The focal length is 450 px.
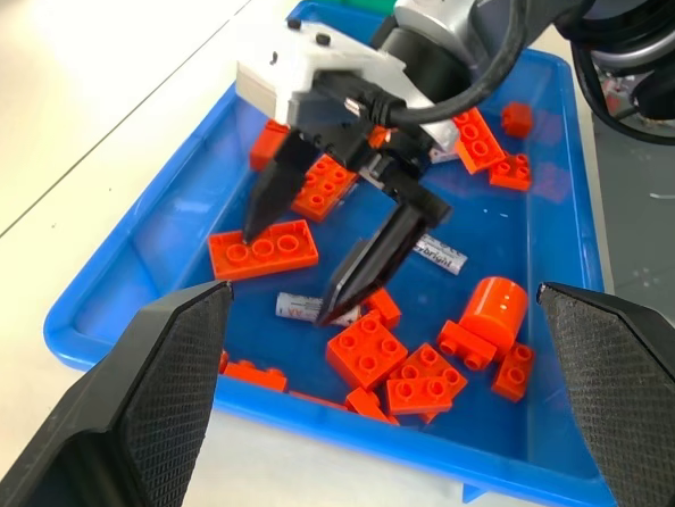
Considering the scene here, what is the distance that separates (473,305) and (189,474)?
0.190 m

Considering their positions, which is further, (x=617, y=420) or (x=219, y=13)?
(x=219, y=13)

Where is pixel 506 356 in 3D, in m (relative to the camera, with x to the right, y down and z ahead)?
(0.089, 0.054, 0.233)

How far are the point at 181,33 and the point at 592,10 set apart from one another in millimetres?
378

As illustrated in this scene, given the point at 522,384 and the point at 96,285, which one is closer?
the point at 96,285

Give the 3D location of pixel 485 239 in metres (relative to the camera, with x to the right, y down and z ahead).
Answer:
(0.099, -0.009, 0.297)

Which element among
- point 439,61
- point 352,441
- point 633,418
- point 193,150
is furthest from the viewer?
point 193,150

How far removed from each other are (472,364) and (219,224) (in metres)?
0.173

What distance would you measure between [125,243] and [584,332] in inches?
7.48

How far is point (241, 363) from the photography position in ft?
0.745

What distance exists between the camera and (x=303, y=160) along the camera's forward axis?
252mm

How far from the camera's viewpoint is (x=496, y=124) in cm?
37.5

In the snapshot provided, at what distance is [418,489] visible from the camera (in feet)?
0.662

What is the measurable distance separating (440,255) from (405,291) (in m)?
0.033

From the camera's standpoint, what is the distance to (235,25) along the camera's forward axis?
472 millimetres

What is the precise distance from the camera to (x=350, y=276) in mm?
206

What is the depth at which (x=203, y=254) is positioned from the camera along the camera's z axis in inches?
10.62

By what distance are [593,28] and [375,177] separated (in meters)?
0.143

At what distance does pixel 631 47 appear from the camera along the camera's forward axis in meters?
0.230

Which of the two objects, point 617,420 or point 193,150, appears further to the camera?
point 193,150

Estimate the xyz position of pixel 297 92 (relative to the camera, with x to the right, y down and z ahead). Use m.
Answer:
(-0.015, -0.060, 0.167)

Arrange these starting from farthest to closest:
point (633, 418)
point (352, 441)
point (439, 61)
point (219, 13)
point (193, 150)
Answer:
point (219, 13)
point (193, 150)
point (439, 61)
point (352, 441)
point (633, 418)

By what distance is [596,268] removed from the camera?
209 mm
